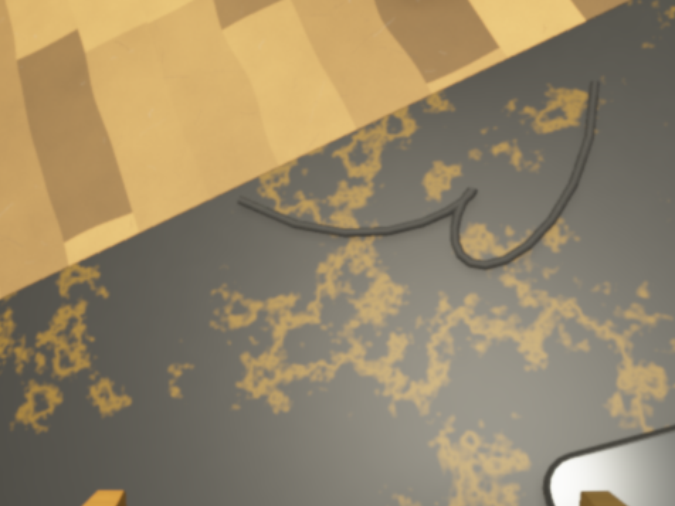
Point (492,116) — depth, in inches? Digits only.
9.9
Depth-wise, which is further back, point (643,12) or point (523,481)?
point (643,12)
Is point (318,433) in front of point (63,253), as seen from the camera? (Y/N)
Y.
How far into the scene is point (265,476), counting from the camera, in inches? Digits only.
8.7
how far away is point (643,12) from point (265,476)
Use inches. Digits only.
7.9
Compute the depth of point (275,230) in camera coordinates. Use inches. Digits only.
9.9
